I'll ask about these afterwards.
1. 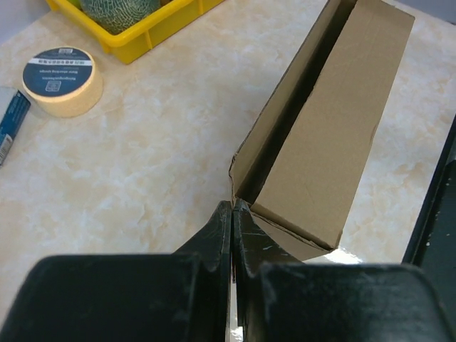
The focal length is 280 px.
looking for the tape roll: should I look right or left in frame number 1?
Left
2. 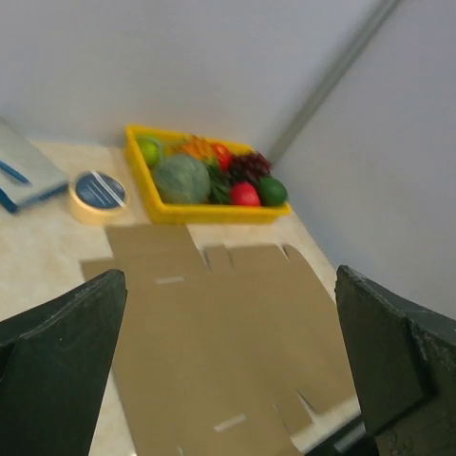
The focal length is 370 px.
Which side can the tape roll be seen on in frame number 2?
Left
